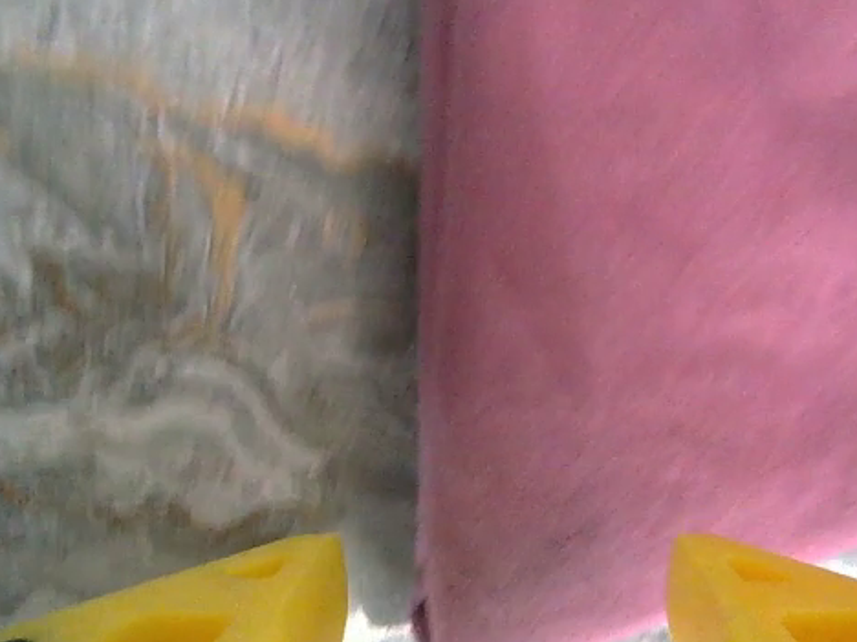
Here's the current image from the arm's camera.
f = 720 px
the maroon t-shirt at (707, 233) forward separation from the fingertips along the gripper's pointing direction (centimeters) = 3.0
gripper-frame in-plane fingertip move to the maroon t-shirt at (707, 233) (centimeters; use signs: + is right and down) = [2.9, -3.6]
